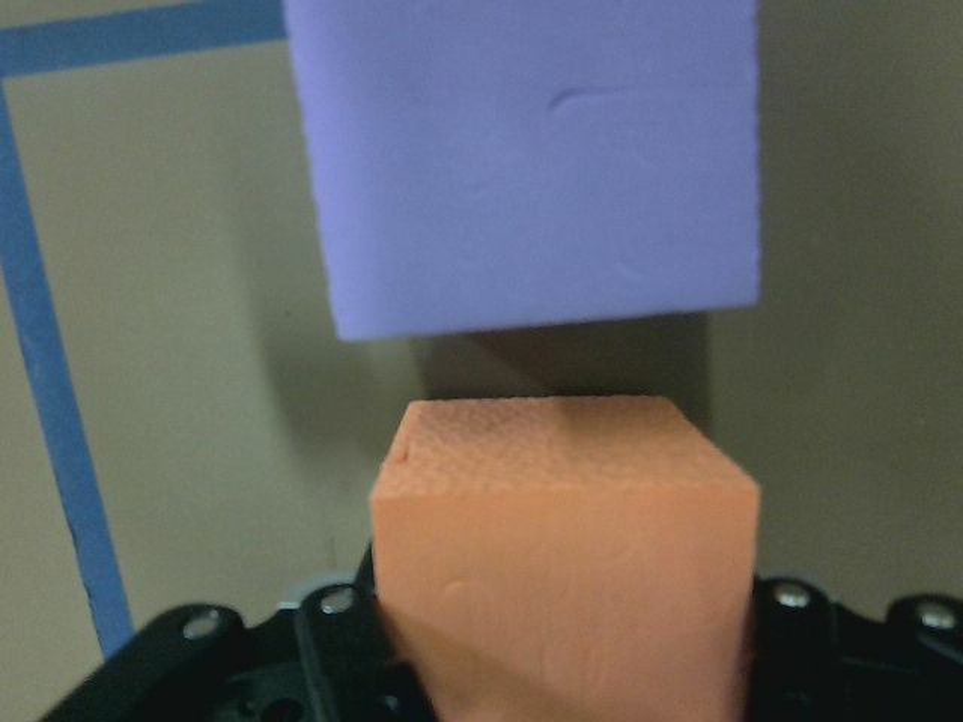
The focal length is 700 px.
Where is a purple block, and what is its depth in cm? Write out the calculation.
Position in the image: (533, 161)
Edges: (312, 170), (756, 164)
Size in pixels = √((756 − 312)² + (170 − 164)²) = 444 px
Real size ≈ 5.9 cm
Distance from the camera = focal length × real size / size in pixels = 700 × 5.9 / 444 = 9.3 cm
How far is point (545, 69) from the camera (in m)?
0.09
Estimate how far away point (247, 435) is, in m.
0.16
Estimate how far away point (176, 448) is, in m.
0.16
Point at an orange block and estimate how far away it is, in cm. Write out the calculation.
Position in the image: (566, 540)
Edges: (375, 559), (753, 559)
Size in pixels = 753 − 375 = 378 px
Real size ≈ 5.9 cm
Distance from the camera = focal length × real size / size in pixels = 700 × 5.9 / 378 = 10.9 cm
